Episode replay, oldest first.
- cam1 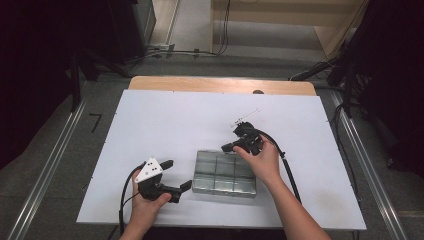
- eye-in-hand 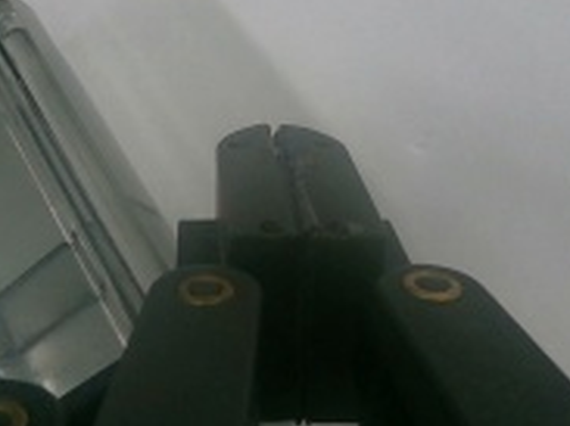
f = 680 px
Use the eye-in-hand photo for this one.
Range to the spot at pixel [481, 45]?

13.4 cm

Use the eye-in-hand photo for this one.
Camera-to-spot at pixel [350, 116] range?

13.7 cm

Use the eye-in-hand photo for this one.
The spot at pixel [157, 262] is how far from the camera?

13.4 cm

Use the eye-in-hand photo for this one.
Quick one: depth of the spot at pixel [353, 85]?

13.9 cm

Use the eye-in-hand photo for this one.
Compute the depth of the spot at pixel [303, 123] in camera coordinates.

14.0 cm

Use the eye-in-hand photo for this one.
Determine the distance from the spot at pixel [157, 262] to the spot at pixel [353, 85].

5.3 cm

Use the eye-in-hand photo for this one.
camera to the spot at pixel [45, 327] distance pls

14.8 cm

